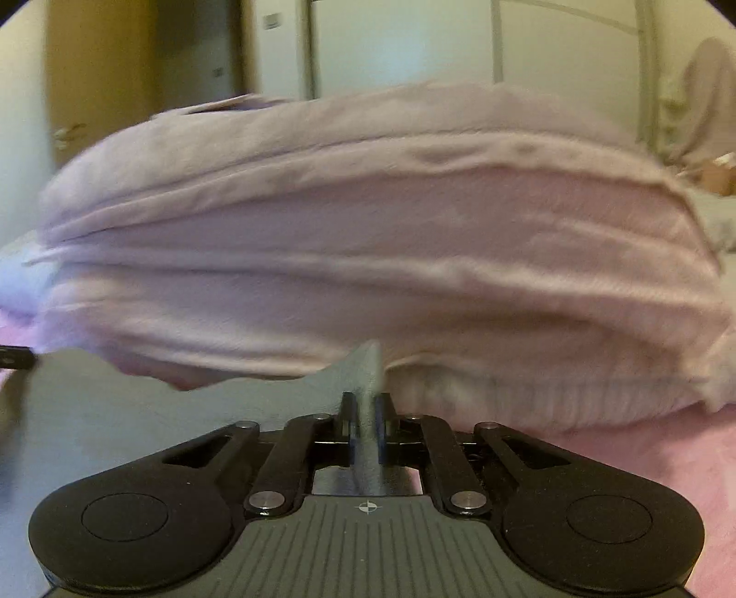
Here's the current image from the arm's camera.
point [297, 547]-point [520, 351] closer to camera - point [297, 547]
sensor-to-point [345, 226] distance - 184 mm
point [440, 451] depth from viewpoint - 72 mm
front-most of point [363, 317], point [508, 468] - point [508, 468]
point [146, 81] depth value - 971 mm
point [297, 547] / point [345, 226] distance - 166 mm
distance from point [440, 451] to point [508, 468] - 17 mm
